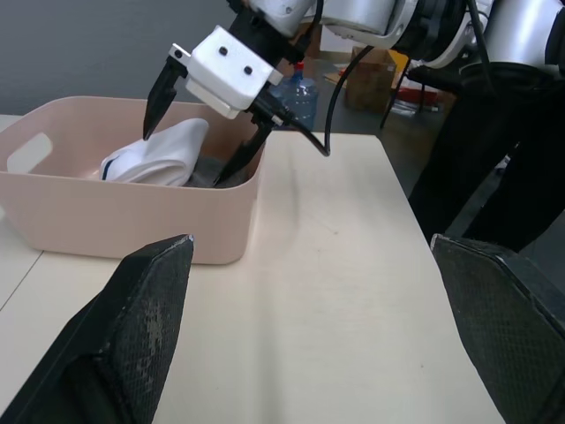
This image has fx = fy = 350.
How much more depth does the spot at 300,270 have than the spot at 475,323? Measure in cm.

25.8

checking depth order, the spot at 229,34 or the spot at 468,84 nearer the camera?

spot at 229,34

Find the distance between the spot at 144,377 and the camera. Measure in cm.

6.5

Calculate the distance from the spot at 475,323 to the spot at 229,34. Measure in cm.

23.3

